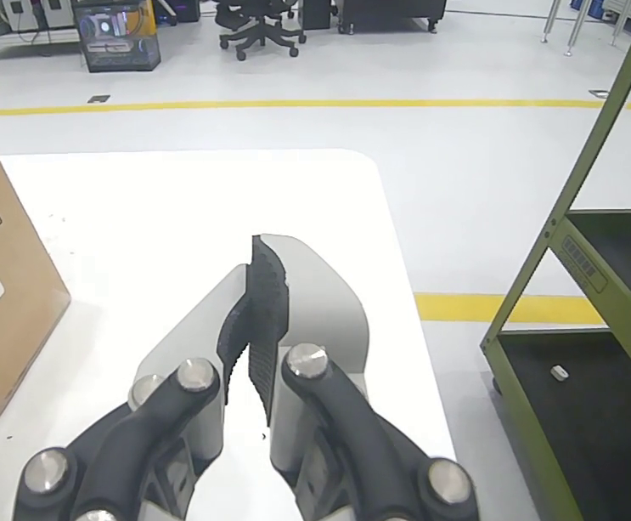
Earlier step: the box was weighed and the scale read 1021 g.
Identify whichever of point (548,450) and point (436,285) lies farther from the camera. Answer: point (436,285)
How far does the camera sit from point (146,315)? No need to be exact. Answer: approx. 33 cm
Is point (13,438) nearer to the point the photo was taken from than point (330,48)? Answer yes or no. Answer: yes
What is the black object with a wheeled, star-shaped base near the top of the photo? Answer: It is an office chair.
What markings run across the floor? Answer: Yellow stripes
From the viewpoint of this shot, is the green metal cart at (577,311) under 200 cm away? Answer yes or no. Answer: yes
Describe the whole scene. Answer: A two-fingered gripper reaches over a white table with a brown box at its left edge. A green cart with dark shelves stands to the right on a pale floor. A chair and other equipment are in the background.
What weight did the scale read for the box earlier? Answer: The scale read 1021 g.
